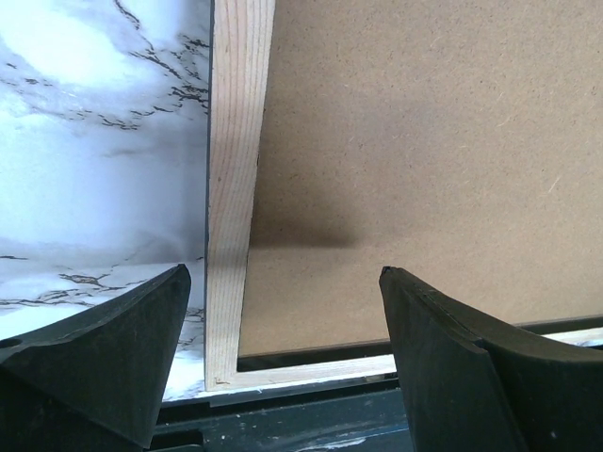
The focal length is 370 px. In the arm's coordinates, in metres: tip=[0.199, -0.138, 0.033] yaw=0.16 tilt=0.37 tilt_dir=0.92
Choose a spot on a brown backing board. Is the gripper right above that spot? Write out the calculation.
Brown backing board: pixel (431, 131)
Going straight down, the gripper lands at: (279, 253)
Error right in the picture ≈ 0.065 m
Error up in the picture ≈ 0.048 m
Picture right, in the arm's axes = (cos(yaw), sin(yaw)) = (cos(0.16), sin(0.16)) = (0.987, 0.159)
Picture up, in the arm's axes = (-sin(yaw), cos(yaw)) = (-0.159, 0.987)
Move = error right * picture right + error up * picture up = 0.065 * (0.987, 0.159) + 0.048 * (-0.159, 0.987) = (0.057, 0.058) m
New position = tip + move = (0.199, -0.138) + (0.057, 0.058) = (0.256, -0.080) m
Distance to move = sqrt(0.057^2 + 0.058^2) = 0.081 m
Lined up (within 0.02 m)? 0.081 >= 0.02, so no
